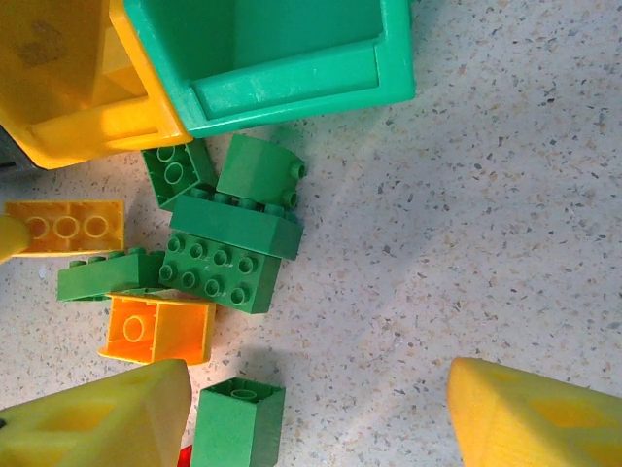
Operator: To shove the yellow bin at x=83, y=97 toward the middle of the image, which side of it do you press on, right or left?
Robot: Left.
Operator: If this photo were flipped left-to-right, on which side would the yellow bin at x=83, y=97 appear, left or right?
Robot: Right.
